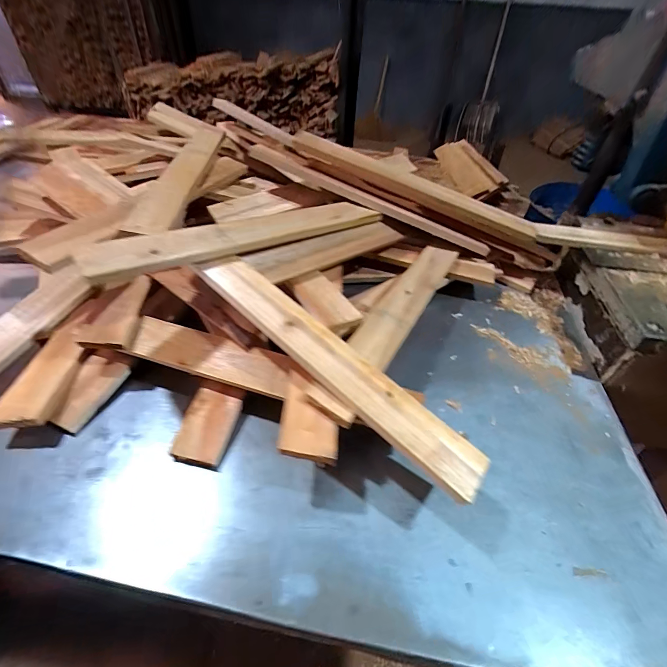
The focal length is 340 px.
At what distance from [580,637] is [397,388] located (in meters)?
0.281

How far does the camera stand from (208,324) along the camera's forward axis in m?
0.484

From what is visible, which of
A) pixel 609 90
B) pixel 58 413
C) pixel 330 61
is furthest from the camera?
pixel 330 61

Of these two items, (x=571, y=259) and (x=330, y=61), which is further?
(x=330, y=61)

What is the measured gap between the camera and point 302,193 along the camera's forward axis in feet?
2.226

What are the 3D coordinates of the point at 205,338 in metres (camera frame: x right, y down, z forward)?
(-0.179, 0.007, 0.481)

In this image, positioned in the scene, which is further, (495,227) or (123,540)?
(495,227)

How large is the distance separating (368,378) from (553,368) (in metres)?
0.363

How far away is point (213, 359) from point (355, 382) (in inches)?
8.04

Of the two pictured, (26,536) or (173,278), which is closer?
(26,536)

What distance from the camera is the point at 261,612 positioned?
32.2cm

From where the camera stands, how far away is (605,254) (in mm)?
624

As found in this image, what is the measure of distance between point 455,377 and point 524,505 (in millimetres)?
193

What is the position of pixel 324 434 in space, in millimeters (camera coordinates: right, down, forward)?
(-10, 110, 374)

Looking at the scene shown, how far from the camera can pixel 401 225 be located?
2.198ft

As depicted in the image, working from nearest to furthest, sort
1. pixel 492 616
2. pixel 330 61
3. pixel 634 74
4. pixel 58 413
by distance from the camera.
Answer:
pixel 492 616 → pixel 58 413 → pixel 634 74 → pixel 330 61

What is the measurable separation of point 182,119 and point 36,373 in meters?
0.638

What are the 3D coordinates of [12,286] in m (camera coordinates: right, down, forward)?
(-0.639, -0.093, 0.681)

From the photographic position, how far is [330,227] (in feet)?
1.884

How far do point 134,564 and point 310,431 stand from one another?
21.8 centimetres

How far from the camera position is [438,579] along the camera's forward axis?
350 millimetres

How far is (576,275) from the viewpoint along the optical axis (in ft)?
2.189

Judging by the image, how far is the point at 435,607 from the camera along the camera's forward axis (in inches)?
13.05
